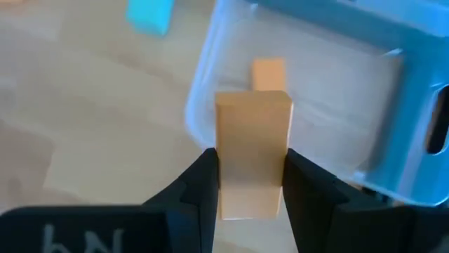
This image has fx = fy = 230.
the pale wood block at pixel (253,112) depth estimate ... 9.0 cm.
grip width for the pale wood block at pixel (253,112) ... 2.9 cm.
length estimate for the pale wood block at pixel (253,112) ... 6.0 cm.
